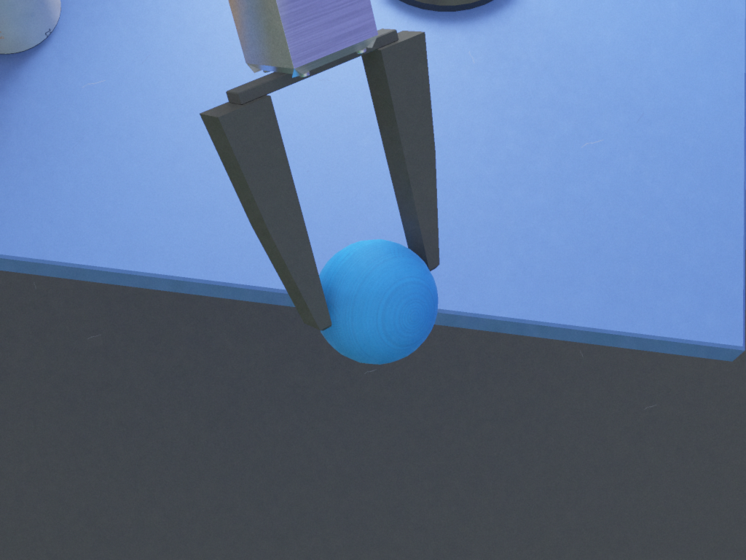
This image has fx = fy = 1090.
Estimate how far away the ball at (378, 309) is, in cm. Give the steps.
Physical span ≈ 6.5 cm
Edges: (378, 239), (379, 364)
Span in pixels = √((379 - 378)² + (364 - 239)²) = 125 px
Depth = focal length · physical span / span in pixels = 1090 · 6.5 / 125 = 56.7 cm
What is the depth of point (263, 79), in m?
0.516
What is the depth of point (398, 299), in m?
0.553
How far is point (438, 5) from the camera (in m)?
0.807
